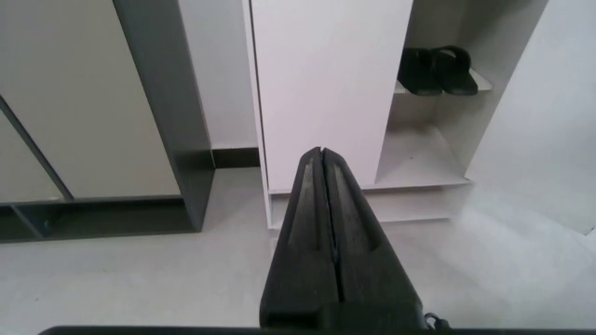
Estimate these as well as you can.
Relative to the camera, is point [176, 223] nearer than point [361, 112]? Answer yes or no.
no
Between point [524, 109] and point [427, 151], which is nearer the lens?
point [524, 109]
camera to point [538, 37] distance pls
I need it in centimetres. Number only.
55.3
Checking: how far is point [443, 146] from point [177, 296] in centimetres? Number only.
80.6
What's the distance to point [177, 296] from the camera position in centimetres? Number only.
71.2
depth of point [443, 146]
I need it in centimetres. Number only.
86.8
Using depth, how far is point [538, 37] from point [176, 223] in centimetres? Number only.
91.4
